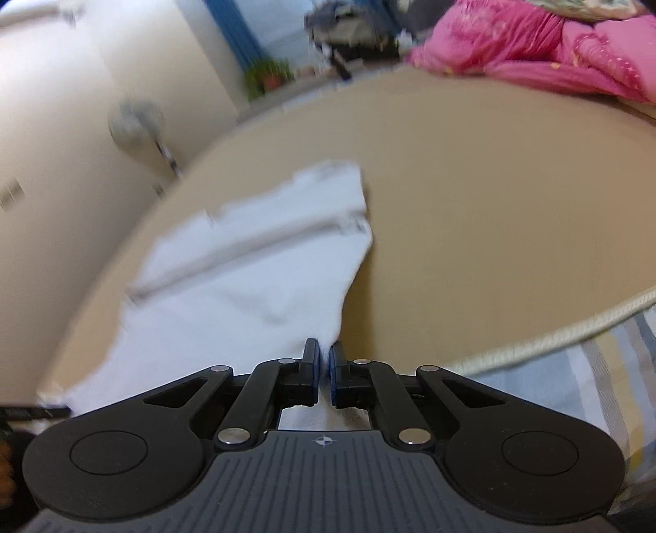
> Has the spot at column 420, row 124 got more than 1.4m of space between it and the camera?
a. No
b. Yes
a. No
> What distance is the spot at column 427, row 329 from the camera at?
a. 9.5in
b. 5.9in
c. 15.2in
a. 9.5in
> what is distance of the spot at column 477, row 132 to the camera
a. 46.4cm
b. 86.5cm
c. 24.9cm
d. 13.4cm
a. 46.4cm
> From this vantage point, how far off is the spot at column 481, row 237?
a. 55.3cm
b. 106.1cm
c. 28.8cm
c. 28.8cm
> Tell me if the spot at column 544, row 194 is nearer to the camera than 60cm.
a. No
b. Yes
b. Yes
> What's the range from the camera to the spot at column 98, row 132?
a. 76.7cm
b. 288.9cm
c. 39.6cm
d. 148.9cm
d. 148.9cm
